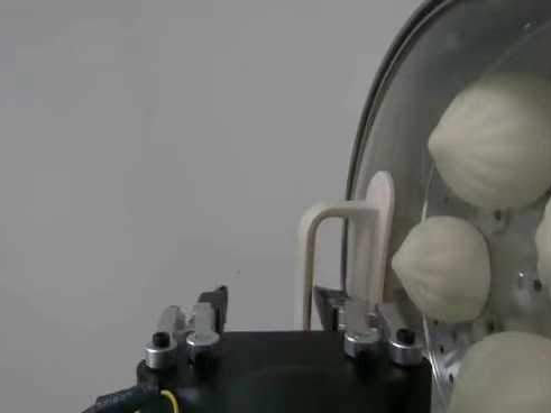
Operator: I'd like the distance from the camera to pixel (165, 134).
Robot: 52.0 cm
Operator: I'd like the distance from the camera to pixel (186, 246).
Robot: 52.7 cm
Operator: I'd like the distance from the camera to pixel (287, 205).
Robot: 53.4 cm
Operator: I'd like the distance from the camera to pixel (433, 74).
Robot: 27.0 cm
Operator: I'd like the distance from the camera to pixel (153, 119).
Robot: 51.8 cm
Operator: I'd like the distance from the camera to pixel (147, 23).
Robot: 51.0 cm
